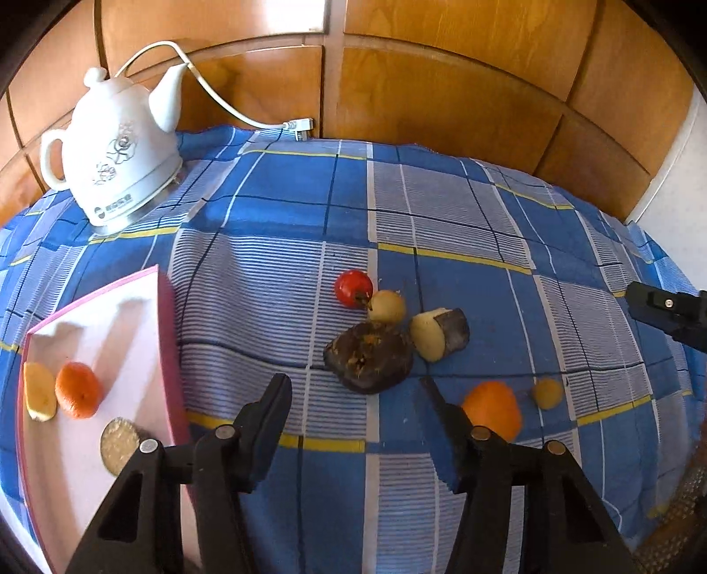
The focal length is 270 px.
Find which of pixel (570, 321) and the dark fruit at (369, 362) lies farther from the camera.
pixel (570, 321)
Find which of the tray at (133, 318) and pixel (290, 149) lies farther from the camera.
pixel (290, 149)
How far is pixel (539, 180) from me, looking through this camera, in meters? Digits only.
0.347
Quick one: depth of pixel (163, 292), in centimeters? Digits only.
15.0
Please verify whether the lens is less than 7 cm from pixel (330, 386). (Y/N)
N
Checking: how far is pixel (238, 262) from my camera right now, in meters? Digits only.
0.195
